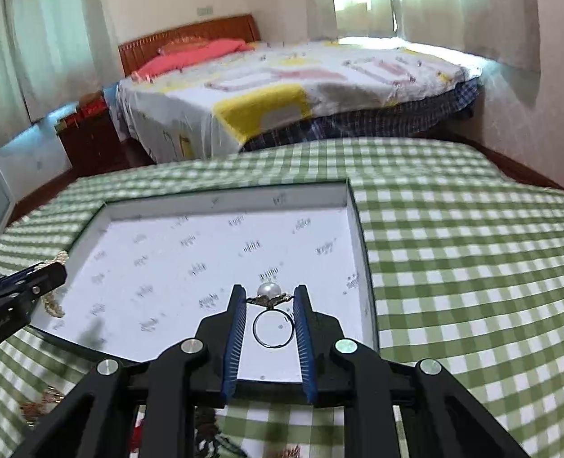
Give the depth of the surface at (455, 277) relative to the camera. No need to be exact. Tell me briefly. The surface at (455, 277) sits about 22 cm away.
What's the z-distance of the surface at (268, 347) from the camera? No need to be exact. Tell me briefly. It's about 19 cm away.
If I drew a straight line from the green checked cloth at pixel (473, 273) to the surface at (132, 321), how long would it be? No need to be exact. Tell me briefly. 32 cm
Check: the green checked cloth at pixel (473, 273) nearer than 10 cm to camera? Answer yes or no. no
Is the surface at (236, 404) less than 7.7 cm away from where the picture was taken? Answer yes or no. no
Estimate, in the real 3D scene, the distance from the surface at (95, 106) to the surface at (362, 251). No need to be exact. Tell me briefly. Roughly 224 cm in a straight line.
